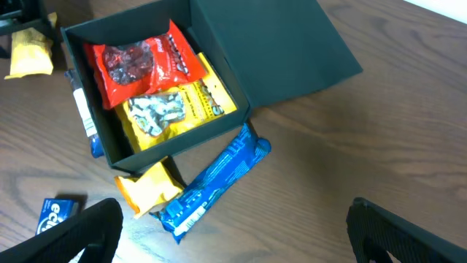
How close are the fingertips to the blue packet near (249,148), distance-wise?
225 millimetres

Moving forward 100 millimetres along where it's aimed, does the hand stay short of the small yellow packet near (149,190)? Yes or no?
yes

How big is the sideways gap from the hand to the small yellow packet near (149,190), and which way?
left 106 millimetres

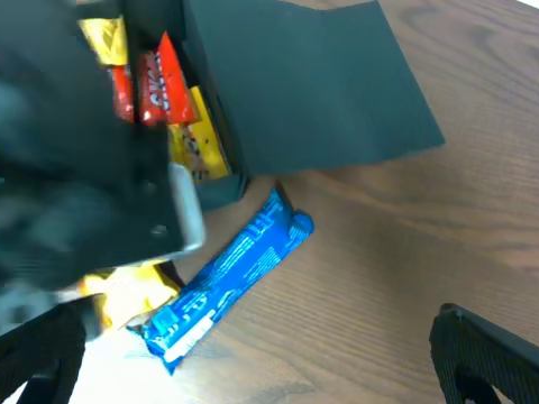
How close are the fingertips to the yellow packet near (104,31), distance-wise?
309 millimetres

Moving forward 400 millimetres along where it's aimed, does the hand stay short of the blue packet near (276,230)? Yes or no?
no

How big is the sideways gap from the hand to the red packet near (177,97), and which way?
left 70 millimetres

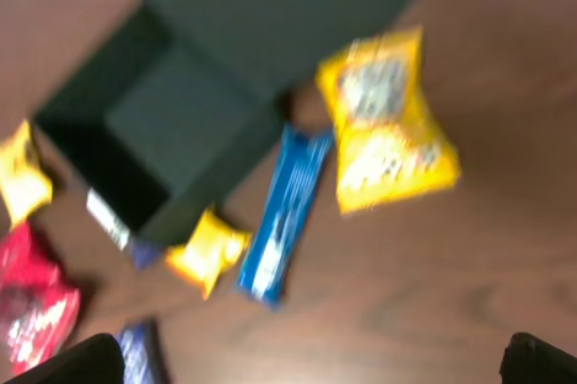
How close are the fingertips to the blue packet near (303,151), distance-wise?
315 millimetres

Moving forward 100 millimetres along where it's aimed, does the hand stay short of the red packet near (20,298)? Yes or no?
yes

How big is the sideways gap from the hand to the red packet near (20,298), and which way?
left 306 millimetres

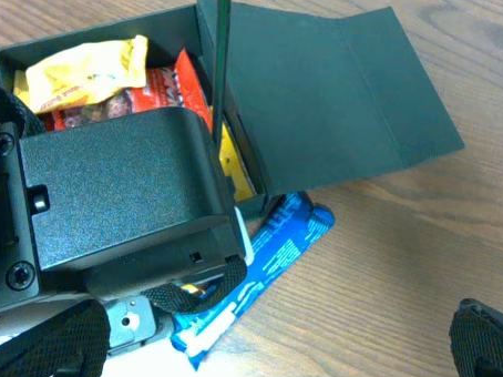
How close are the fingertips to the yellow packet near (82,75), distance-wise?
310 millimetres

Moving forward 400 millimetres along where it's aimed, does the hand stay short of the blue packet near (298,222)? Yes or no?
no

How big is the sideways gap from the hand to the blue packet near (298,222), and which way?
right 20 millimetres

